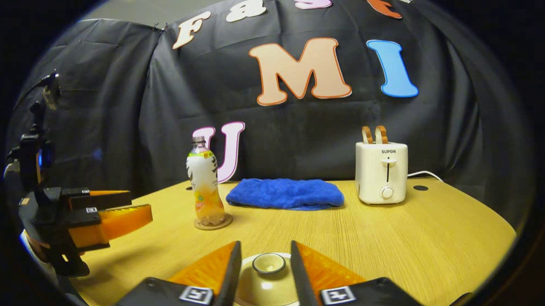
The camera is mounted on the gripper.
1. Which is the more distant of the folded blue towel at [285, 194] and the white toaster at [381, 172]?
the folded blue towel
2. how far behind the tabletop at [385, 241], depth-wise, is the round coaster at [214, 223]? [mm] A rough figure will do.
127 mm
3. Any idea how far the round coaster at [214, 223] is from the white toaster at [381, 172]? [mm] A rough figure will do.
420 mm
